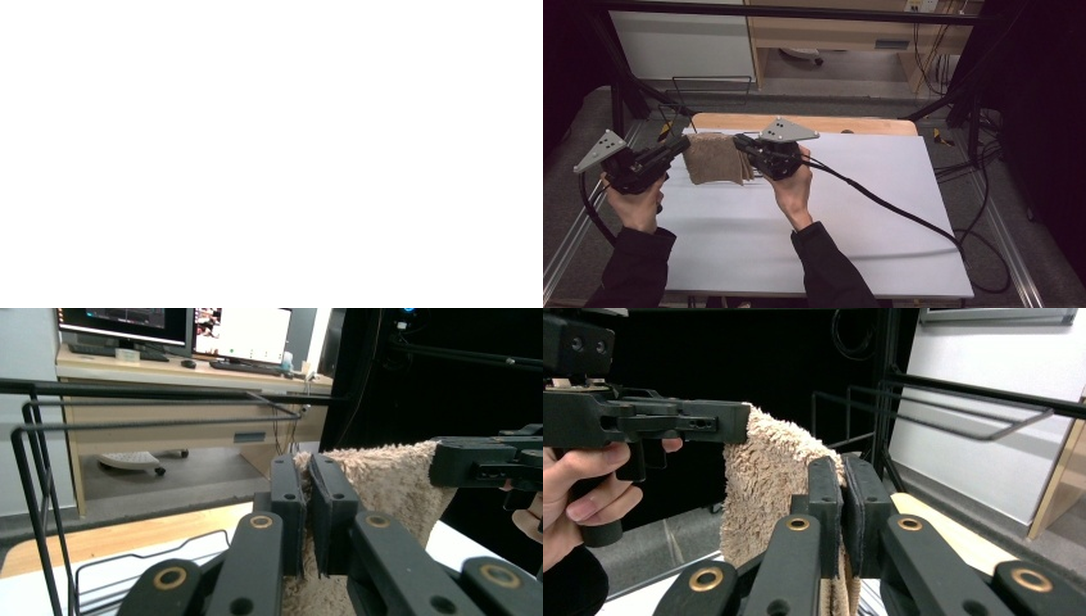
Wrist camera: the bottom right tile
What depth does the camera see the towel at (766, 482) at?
17.6cm
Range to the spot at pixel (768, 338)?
118.4cm
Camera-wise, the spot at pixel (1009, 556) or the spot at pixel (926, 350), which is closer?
the spot at pixel (1009, 556)
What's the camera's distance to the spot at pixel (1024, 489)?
125.5cm
